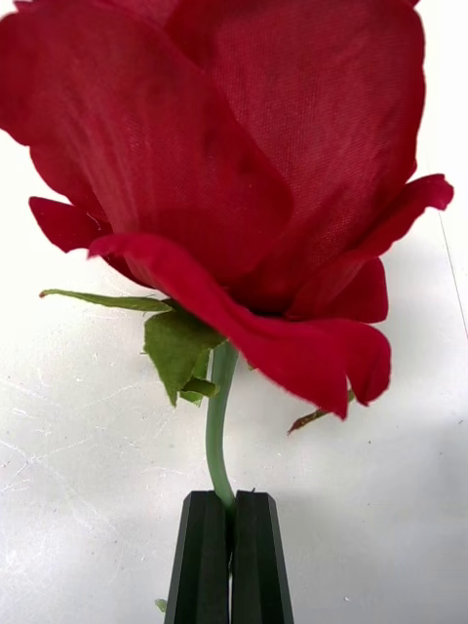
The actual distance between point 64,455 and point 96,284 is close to 6.2 centimeters.
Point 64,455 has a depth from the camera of 13.4 centimeters.
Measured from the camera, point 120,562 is 13.1 centimeters away.
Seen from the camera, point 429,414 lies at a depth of 14.1 centimeters.
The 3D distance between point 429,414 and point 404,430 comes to 1.1 centimeters.
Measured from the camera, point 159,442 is 13.6 centimeters away.
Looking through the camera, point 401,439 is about 13.9 centimeters away.
